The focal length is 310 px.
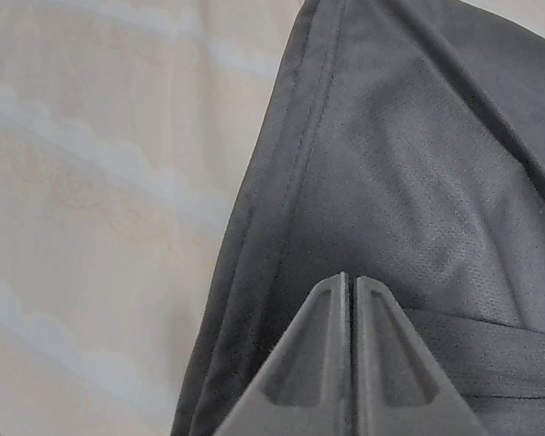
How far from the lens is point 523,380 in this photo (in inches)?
4.01

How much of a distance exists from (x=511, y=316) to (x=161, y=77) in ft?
0.634

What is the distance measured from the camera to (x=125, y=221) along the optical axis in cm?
12.8

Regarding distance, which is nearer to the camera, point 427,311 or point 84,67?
point 427,311

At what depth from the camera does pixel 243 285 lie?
11.2cm

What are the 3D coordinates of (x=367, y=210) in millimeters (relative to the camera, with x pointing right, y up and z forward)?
(37, 2, 120)

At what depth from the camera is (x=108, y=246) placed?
0.410 feet

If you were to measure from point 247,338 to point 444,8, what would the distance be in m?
0.210

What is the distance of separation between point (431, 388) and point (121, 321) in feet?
0.353

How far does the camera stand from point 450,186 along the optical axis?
0.121m

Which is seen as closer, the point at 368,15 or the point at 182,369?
the point at 182,369

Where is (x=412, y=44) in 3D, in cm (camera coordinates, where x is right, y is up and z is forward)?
(7.4, 9.1, 13.9)

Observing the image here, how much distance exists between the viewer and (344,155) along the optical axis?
125 mm

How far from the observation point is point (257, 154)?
0.128 meters

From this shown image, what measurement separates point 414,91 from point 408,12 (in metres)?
0.057

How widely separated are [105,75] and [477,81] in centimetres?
19.6

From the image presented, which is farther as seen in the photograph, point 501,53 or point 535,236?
point 501,53

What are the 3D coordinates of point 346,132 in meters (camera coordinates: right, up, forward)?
(0.031, 0.036, 0.127)

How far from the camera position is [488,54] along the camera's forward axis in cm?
14.1

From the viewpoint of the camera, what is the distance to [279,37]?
0.151 metres

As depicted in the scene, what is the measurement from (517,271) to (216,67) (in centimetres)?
17.2
